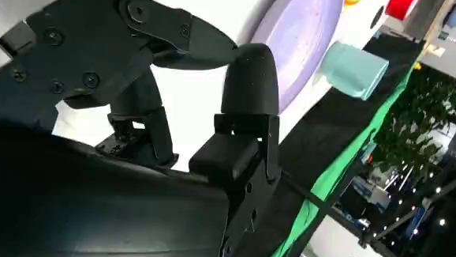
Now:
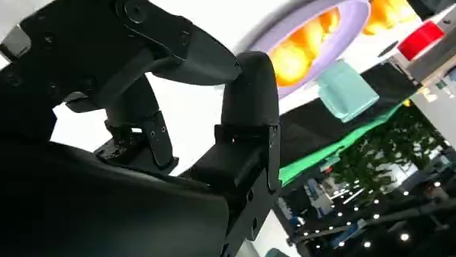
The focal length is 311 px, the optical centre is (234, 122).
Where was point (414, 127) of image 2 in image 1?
[436, 87]
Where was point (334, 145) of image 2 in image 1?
[365, 130]
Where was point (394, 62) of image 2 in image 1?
[388, 31]
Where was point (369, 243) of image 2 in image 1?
[444, 220]
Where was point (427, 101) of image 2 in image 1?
[437, 57]
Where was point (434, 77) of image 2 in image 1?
[433, 31]
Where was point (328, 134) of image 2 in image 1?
[354, 122]
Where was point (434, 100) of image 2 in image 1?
[443, 52]
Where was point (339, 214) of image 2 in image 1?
[400, 202]
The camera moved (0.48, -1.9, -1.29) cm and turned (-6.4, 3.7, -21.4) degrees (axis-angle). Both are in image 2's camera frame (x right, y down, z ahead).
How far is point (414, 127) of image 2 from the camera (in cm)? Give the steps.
Match in image 1: (436, 87)
Lens distortion: small
With the camera's turn undone = (436, 87) rotated by (6.4, -3.7, 21.4) degrees = (415, 125)
Shift in y = 125 - 127 = -2 px, too small to triangulate
Depth by eye ≈ 385.8 cm
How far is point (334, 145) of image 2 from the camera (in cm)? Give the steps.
Match in image 1: (365, 130)
Lens distortion: small
With the camera's turn undone = (365, 130) rotated by (6.4, -3.7, 21.4) degrees = (337, 139)
Shift in y = 139 - 145 = -6 px, too small to triangulate
Depth by eye ≈ 103.3 cm
